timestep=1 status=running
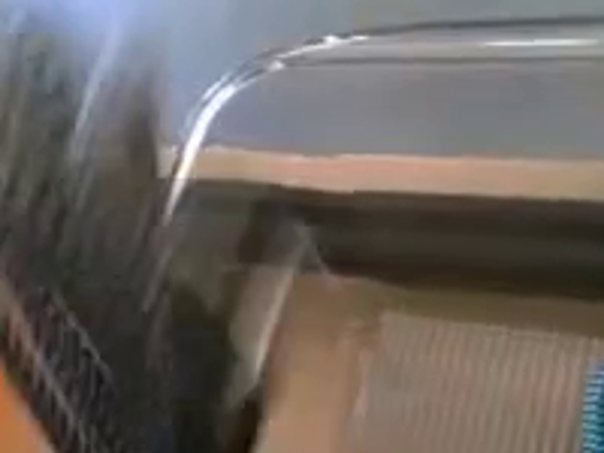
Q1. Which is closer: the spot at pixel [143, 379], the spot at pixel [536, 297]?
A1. the spot at pixel [143, 379]

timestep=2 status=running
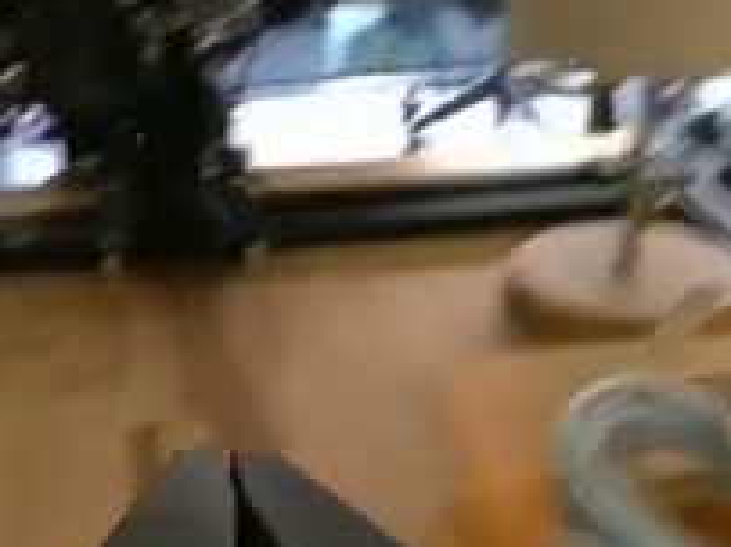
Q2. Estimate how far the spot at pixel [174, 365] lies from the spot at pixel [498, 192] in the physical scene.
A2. approximately 12.9 in

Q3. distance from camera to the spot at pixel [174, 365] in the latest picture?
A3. approximately 28.1 in

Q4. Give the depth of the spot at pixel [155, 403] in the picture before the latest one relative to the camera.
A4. approximately 3.8 in

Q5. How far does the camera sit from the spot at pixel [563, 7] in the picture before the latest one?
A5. approximately 58.0 in

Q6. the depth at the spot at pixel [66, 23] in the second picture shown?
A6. approximately 25.4 in

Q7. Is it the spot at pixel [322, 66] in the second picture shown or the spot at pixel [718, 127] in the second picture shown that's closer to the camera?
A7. the spot at pixel [718, 127] in the second picture shown

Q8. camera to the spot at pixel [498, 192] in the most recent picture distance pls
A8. approximately 36.7 in

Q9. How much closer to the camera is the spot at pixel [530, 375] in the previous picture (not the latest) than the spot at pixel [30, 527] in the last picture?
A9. 11.1 in

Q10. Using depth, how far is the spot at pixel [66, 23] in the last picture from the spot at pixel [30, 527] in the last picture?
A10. approximately 11.1 in

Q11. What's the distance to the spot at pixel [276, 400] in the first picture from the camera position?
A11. approximately 11.8 in

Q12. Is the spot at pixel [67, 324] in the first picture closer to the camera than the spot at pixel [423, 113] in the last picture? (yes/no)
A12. yes

